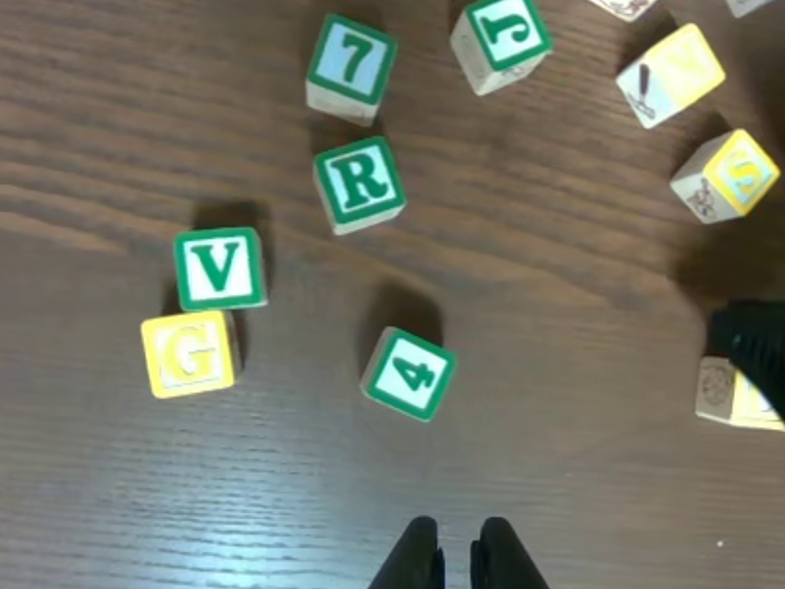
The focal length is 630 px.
### Do you know how wide the plain yellow block @ (187,341) is in cm?
3.1 cm

### camera to the plain yellow block @ (187,341) distance pls
I need it in cm.
24.0 cm

